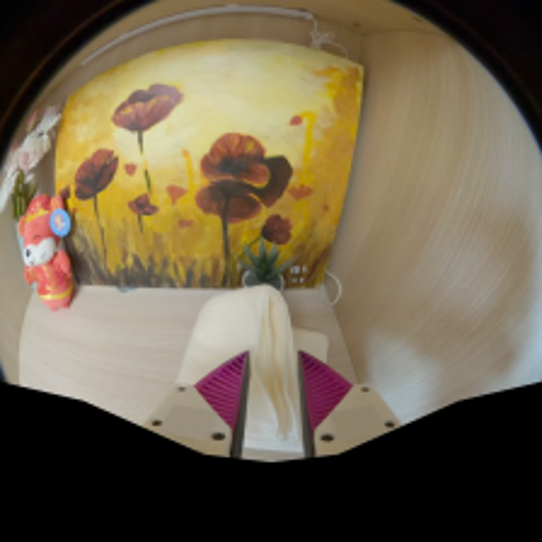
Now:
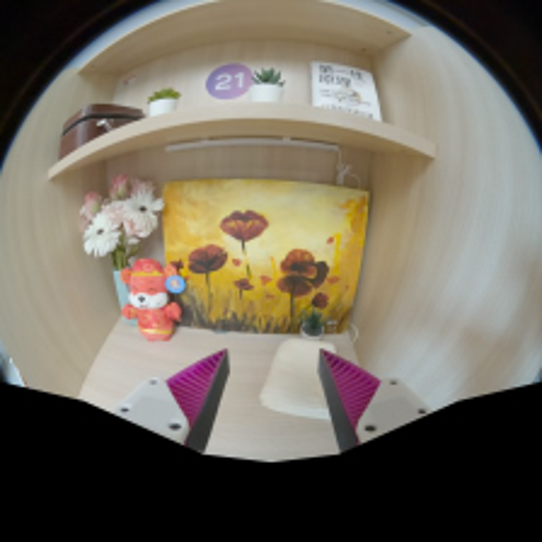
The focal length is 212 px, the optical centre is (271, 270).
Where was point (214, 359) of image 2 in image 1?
moved
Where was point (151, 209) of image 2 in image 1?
[46, 129]
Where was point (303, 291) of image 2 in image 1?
[245, 212]
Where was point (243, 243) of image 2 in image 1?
[140, 135]
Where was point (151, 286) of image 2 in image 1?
[36, 232]
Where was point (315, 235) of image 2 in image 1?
[268, 112]
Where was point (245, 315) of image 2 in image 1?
[152, 260]
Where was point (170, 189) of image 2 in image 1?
[72, 98]
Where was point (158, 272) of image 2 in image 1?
[43, 210]
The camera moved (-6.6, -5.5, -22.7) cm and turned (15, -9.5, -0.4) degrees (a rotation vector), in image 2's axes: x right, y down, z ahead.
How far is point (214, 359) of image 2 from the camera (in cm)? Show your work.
Match in image 1: it moved, so can't triangulate
Depth ~ 13.1 cm
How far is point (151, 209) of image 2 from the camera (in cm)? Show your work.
Match in image 1: (46, 129)
Lens distortion: too large to triangulate
Depth ~ 41.9 cm
